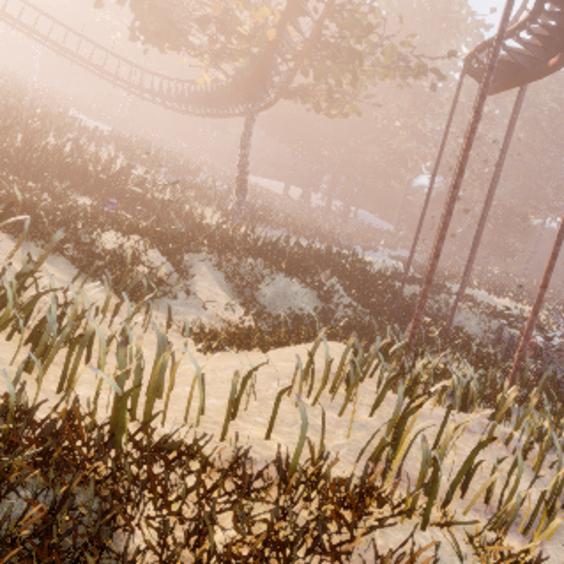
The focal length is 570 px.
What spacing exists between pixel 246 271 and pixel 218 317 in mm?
3490

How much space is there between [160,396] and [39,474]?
3339mm

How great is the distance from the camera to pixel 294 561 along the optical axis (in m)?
3.80

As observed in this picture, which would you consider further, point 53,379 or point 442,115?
point 442,115

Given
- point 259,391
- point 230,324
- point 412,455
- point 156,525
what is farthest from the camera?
point 230,324

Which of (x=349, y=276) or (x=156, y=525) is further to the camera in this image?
(x=349, y=276)

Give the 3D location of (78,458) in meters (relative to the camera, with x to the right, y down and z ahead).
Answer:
(-1.76, 1.58, 5.22)

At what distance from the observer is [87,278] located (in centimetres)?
1241

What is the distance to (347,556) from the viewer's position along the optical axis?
4.19 metres

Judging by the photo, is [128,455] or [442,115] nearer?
[128,455]

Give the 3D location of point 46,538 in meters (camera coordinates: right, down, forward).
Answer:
(-1.60, 1.80, 4.08)

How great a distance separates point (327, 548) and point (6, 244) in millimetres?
10057

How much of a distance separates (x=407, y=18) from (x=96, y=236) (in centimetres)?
6825

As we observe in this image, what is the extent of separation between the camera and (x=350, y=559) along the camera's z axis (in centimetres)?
421

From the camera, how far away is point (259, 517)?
4.72m

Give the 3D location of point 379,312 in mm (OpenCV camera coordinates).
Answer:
(3509, 1099, 19757)

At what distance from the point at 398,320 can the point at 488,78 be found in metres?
11.7

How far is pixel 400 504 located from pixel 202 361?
20.1 feet

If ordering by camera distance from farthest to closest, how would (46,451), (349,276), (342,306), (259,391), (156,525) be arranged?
(349,276)
(342,306)
(259,391)
(46,451)
(156,525)

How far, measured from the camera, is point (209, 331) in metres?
12.9

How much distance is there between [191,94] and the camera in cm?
4088

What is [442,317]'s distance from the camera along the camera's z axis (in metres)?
25.0

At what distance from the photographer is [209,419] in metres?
6.77
